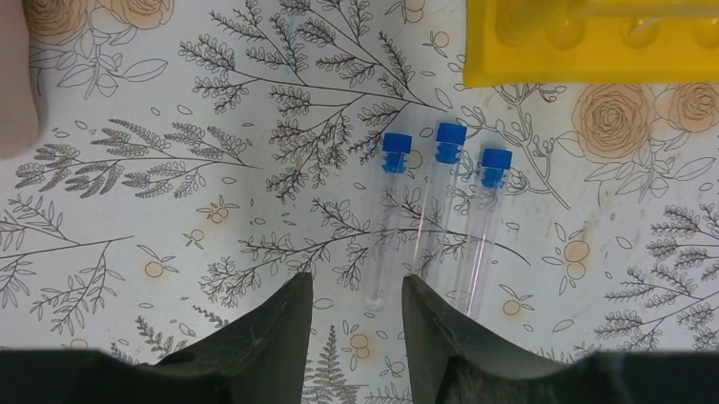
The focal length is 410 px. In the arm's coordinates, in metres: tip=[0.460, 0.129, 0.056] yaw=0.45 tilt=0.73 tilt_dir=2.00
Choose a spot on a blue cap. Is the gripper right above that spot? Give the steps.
Blue cap: pixel (395, 140)
Where the gripper would land: (355, 256)
Offset right in the image ≈ 0.018 m
Offset up in the image ≈ 0.053 m
Image right, in the arm's axes = (cos(yaw), sin(yaw)) = (cos(0.45), sin(0.45)) = (0.900, 0.435)
Image up, in the arm's axes = (-sin(yaw), cos(yaw)) = (-0.435, 0.900)
Move = offset right * image right + offset up * image up = 0.018 * (0.900, 0.435) + 0.053 * (-0.435, 0.900) = (-0.007, 0.056) m
New position = tip + move = (0.460, 0.129) + (-0.007, 0.056) = (0.453, 0.185) m
Distance to move = sqrt((-0.007)^2 + 0.056^2) = 0.056 m
Lined up (within 0.02 m)? 0.056 >= 0.02, so no
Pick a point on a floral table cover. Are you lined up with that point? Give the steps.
Floral table cover: pixel (187, 192)
Where the gripper would land: (355, 256)
Offset right in the image ≈ -0.078 m
Offset up in the image ≈ 0.031 m
Image right, in the arm's axes = (cos(yaw), sin(yaw)) = (cos(0.45), sin(0.45)) = (0.900, 0.435)
Image up, in the arm's axes = (-sin(yaw), cos(yaw)) = (-0.435, 0.900)
Move = offset right * image right + offset up * image up = -0.078 * (0.900, 0.435) + 0.031 * (-0.435, 0.900) = (-0.084, -0.006) m
New position = tip + move = (0.460, 0.129) + (-0.084, -0.006) = (0.376, 0.123) m
Distance to move = sqrt((-0.084)^2 + (-0.006)^2) = 0.084 m
Lined up (within 0.02 m)? 0.084 >= 0.02, so no
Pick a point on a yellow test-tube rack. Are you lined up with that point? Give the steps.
Yellow test-tube rack: pixel (538, 40)
Where the gripper would land: (355, 256)
Offset right in the image ≈ 0.078 m
Offset up in the image ≈ 0.095 m
Image right, in the arm's axes = (cos(yaw), sin(yaw)) = (cos(0.45), sin(0.45)) = (0.900, 0.435)
Image up, in the arm's axes = (-sin(yaw), cos(yaw)) = (-0.435, 0.900)
Move = offset right * image right + offset up * image up = 0.078 * (0.900, 0.435) + 0.095 * (-0.435, 0.900) = (0.029, 0.119) m
New position = tip + move = (0.460, 0.129) + (0.029, 0.119) = (0.489, 0.248) m
Distance to move = sqrt(0.029^2 + 0.119^2) = 0.122 m
Lined up (within 0.02 m)? 0.122 >= 0.02, so no
